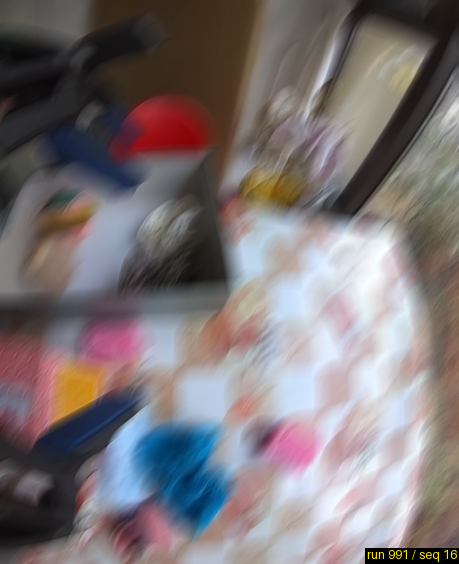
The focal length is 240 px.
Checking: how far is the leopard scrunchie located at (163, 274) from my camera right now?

Around 0.272 m

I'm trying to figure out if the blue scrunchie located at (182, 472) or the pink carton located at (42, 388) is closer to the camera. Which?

The pink carton

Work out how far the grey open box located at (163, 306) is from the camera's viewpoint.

Around 0.251 m

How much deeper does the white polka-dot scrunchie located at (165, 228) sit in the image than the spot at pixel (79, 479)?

Around 0.278 m

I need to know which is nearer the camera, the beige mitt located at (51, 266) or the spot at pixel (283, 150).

The beige mitt located at (51, 266)

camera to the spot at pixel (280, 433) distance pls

Around 0.247 m

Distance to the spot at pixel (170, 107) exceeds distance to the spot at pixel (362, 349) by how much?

Around 0.256 m

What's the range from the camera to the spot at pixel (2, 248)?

Around 0.203 m

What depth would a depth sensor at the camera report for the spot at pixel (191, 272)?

Around 0.298 m

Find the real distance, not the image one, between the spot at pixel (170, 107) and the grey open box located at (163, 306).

Around 0.659 m

